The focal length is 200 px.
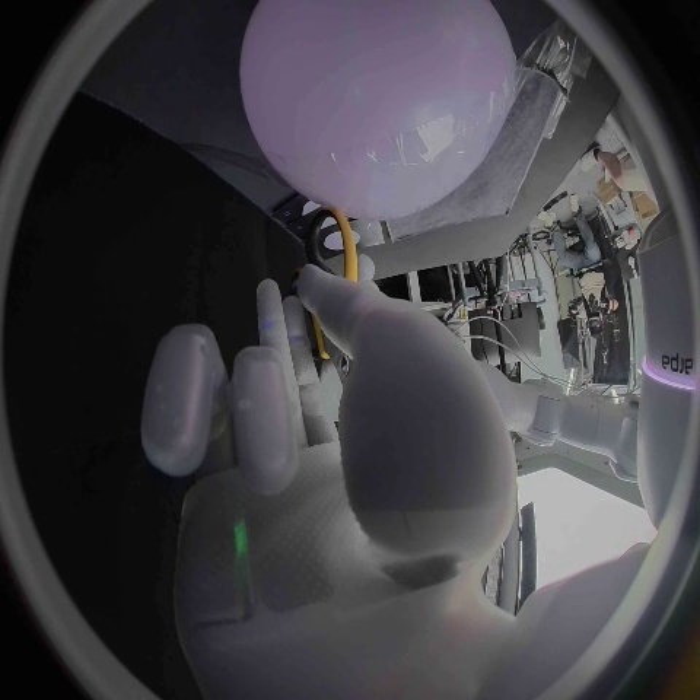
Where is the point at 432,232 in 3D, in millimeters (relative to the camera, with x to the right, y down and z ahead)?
(211, -227, 417)

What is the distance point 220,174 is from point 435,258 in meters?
0.569

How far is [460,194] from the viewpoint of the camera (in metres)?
0.292

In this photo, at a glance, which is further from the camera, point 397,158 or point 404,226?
point 404,226

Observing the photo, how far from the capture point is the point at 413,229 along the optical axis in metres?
0.404

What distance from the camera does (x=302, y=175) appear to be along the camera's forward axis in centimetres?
9.3

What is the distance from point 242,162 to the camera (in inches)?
7.67

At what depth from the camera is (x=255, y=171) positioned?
214mm

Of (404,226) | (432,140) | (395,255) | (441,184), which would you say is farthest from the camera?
(395,255)

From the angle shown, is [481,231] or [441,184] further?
[481,231]

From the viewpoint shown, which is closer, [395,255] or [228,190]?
[228,190]

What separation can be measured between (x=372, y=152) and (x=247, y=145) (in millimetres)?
213

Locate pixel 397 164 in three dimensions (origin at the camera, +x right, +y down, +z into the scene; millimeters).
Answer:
(25, -71, 77)

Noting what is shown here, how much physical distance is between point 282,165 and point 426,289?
6.523 ft

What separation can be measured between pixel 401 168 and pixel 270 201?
0.923 feet

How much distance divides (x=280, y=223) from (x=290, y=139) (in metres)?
0.295

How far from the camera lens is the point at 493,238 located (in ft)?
1.376

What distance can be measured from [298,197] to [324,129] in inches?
9.82

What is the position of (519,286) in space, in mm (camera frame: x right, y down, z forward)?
(1110, -320, 933)

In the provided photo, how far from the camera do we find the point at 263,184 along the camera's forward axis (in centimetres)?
24.1

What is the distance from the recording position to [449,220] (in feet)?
1.212

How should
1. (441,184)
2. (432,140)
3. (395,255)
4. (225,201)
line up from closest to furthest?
(432,140), (441,184), (225,201), (395,255)

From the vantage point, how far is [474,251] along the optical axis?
49.3cm
